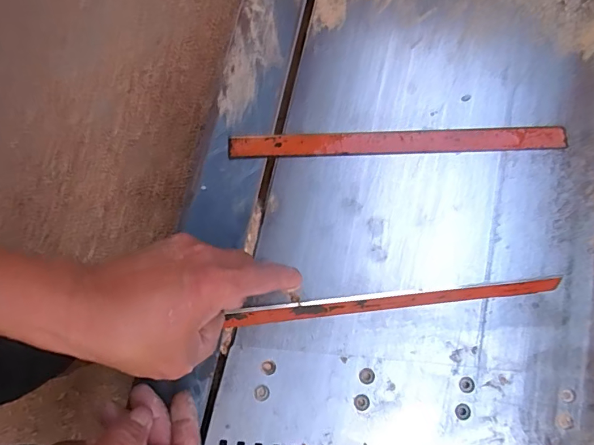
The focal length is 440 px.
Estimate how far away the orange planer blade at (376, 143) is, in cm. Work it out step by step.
Edge pixels: (228, 148), (566, 136)
Real size ≈ 30.9 cm
Size in pixels = √((566 - 228)² + (148 - 136)²) = 338 px
Distance from the camera = focal length · real size / size in pixels = 440 · 30.9 / 338 = 40.2 cm
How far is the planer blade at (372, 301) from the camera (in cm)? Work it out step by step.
Edge pixels: (225, 318), (560, 280)
Real size ≈ 27.5 cm
Size in pixels = √((560 - 225)² + (318 - 280)²) = 337 px
Distance from the camera = focal length · real size / size in pixels = 440 · 27.5 / 337 = 35.9 cm
